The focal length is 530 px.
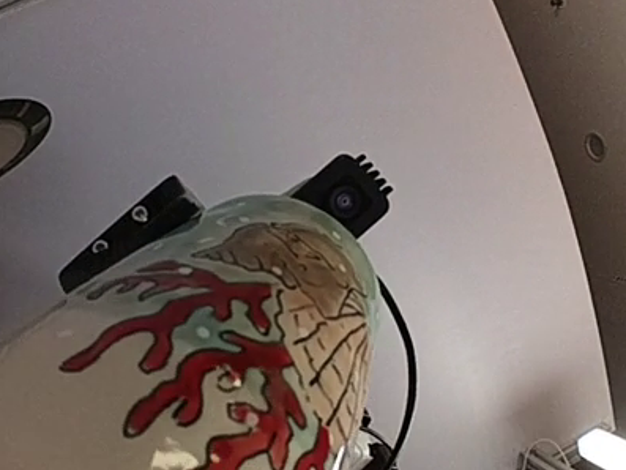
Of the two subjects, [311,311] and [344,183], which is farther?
[344,183]

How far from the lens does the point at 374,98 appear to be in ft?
2.601

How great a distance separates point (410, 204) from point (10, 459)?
2.512 ft

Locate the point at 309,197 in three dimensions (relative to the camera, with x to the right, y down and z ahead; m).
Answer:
(-0.001, -0.017, 0.249)

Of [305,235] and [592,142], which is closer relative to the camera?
[305,235]

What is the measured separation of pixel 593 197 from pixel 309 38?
1744 mm

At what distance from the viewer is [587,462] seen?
2.177ft

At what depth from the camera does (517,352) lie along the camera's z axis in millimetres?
819

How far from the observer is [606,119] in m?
1.851

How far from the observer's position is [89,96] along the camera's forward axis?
0.715 meters

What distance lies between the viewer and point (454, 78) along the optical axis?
819 mm

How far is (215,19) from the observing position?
753 millimetres

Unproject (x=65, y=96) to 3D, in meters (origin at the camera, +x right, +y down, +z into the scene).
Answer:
(-0.360, -0.208, 0.709)

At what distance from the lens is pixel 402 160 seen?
0.796 metres

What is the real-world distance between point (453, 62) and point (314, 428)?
2.715 feet

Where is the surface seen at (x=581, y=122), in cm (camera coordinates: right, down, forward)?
(111.2, -48.8, 200.4)

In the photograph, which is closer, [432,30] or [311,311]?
[311,311]

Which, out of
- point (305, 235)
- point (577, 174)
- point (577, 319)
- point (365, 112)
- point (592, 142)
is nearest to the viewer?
point (305, 235)

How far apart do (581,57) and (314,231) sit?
7.116ft

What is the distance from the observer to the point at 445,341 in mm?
797

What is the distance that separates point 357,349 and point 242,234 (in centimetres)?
4.1

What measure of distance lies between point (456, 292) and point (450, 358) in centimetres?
10.4

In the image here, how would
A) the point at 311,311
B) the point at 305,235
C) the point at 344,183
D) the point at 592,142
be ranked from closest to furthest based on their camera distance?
the point at 311,311
the point at 305,235
the point at 344,183
the point at 592,142
